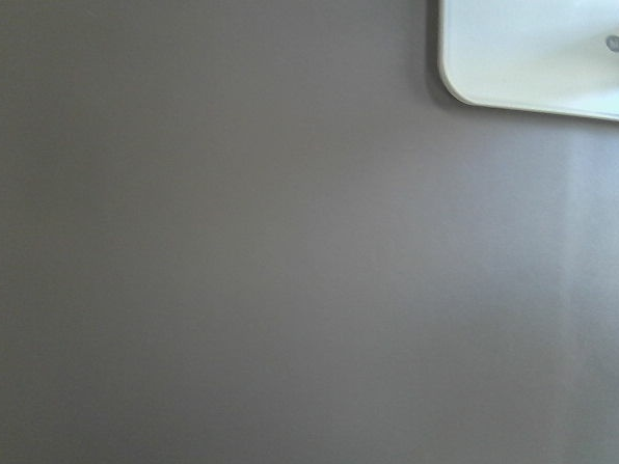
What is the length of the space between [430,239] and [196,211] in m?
0.187

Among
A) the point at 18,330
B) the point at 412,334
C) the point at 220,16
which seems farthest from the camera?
the point at 412,334

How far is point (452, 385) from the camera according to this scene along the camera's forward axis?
39.8 cm

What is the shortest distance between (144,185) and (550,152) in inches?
13.65

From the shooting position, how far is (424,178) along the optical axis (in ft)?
1.299

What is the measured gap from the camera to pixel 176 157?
0.344m

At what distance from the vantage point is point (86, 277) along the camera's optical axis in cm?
32.5

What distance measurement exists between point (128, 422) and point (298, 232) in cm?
17.9

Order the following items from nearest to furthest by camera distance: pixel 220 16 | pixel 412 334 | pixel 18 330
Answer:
pixel 18 330 → pixel 220 16 → pixel 412 334

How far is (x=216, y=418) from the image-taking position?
1.138 ft

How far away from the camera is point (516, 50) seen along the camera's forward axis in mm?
409

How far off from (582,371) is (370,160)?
27.3cm

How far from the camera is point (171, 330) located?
339 mm

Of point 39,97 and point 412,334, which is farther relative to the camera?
point 412,334

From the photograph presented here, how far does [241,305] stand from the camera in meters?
0.352

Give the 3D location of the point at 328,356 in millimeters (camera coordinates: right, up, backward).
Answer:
(15, -95, -369)

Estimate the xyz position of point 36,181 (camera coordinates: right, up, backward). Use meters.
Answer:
(-0.180, 0.034, -0.318)

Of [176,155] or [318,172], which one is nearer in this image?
[176,155]

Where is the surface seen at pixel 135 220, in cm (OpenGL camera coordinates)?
(-12.1, 0.8, -33.5)

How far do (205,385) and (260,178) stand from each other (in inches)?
6.12

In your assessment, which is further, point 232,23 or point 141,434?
point 232,23

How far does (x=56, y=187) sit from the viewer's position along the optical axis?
12.64 inches

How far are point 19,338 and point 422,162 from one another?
31.9 cm
